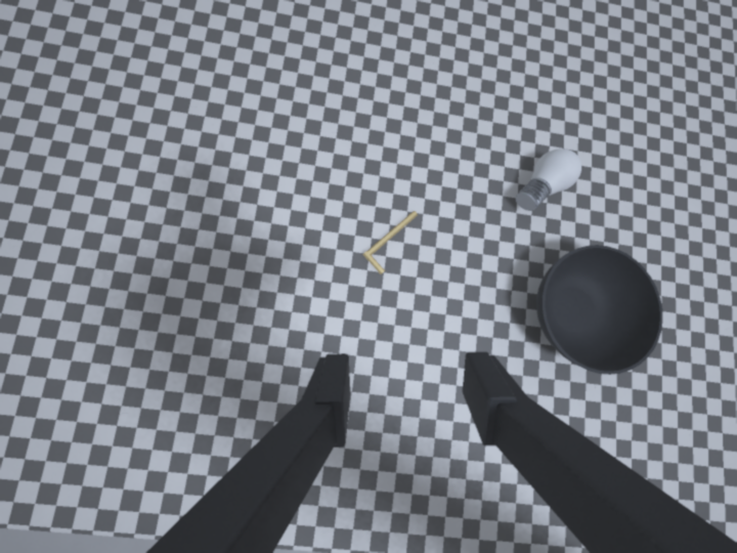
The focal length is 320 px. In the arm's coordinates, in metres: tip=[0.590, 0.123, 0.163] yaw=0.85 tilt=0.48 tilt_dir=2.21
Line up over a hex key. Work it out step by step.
Hex key: pixel (386, 240)
Spot straight below the gripper: (360, 336)
Gap right in the picture: about 0.029 m
Gap up in the picture: about 0.104 m
Picture right, in the arm's axes = (cos(yaw), sin(yaw)) = (cos(0.85), sin(0.85)) = (0.660, 0.751)
Picture up, in the arm's axes = (-sin(yaw), cos(yaw)) = (-0.751, 0.660)
Move = gap right * picture right + gap up * picture up = 0.029 * (0.660, 0.751) + 0.104 * (-0.751, 0.660) = (-0.059, 0.090) m
Goal = tip + move = (0.590, 0.123) + (-0.059, 0.090) = (0.531, 0.213) m
Length of the move = sqrt((-0.059)^2 + 0.090^2) = 0.108 m
Lined up already (within 0.02 m)? 0.108 >= 0.02, so no
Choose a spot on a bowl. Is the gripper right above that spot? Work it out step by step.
Bowl: pixel (600, 309)
Spot straight below the gripper: (360, 336)
Gap right in the picture: about 0.271 m
Gap up in the picture: about 0.025 m
Picture right, in the arm's axes = (cos(yaw), sin(yaw)) = (cos(0.85), sin(0.85)) = (0.660, 0.751)
Picture up, in the arm's axes = (-sin(yaw), cos(yaw)) = (-0.751, 0.660)
Move = gap right * picture right + gap up * picture up = 0.271 * (0.660, 0.751) + 0.025 * (-0.751, 0.660) = (0.160, 0.220) m
Goal = tip + move = (0.590, 0.123) + (0.160, 0.220) = (0.750, 0.343) m
Length of the move = sqrt(0.160^2 + 0.220^2) = 0.272 m
Lined up (within 0.02 m)? 0.272 >= 0.02, so no
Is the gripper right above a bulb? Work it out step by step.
Bulb: pixel (550, 177)
Spot straight below the gripper: (360, 336)
Gap right in the picture: about 0.202 m
Gap up in the picture: about 0.164 m
Picture right, in the arm's axes = (cos(yaw), sin(yaw)) = (cos(0.85), sin(0.85)) = (0.660, 0.751)
Picture up, in the arm's axes = (-sin(yaw), cos(yaw)) = (-0.751, 0.660)
Move = gap right * picture right + gap up * picture up = 0.202 * (0.660, 0.751) + 0.164 * (-0.751, 0.660) = (0.010, 0.260) m
Goal = tip + move = (0.590, 0.123) + (0.010, 0.260) = (0.600, 0.383) m
Length of the move = sqrt(0.010^2 + 0.260^2) = 0.260 m
Lined up (within 0.02 m)? 0.260 >= 0.02, so no
